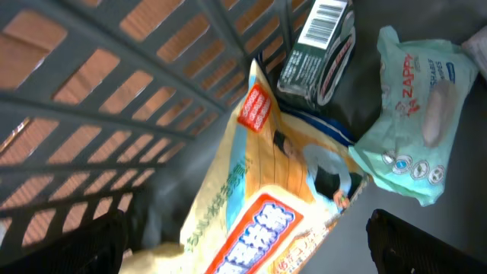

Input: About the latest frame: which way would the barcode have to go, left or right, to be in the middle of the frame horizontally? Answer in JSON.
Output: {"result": "left"}
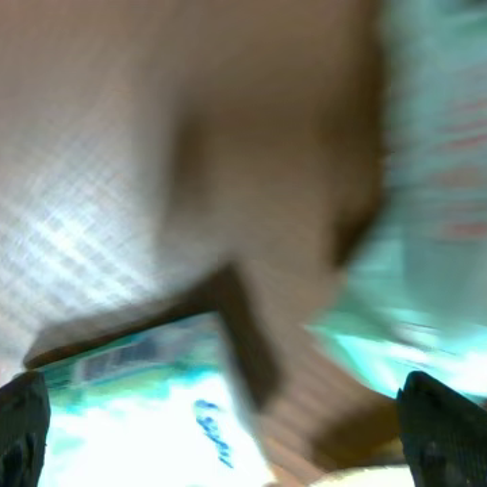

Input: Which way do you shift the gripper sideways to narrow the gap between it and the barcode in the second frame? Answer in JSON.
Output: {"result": "left"}
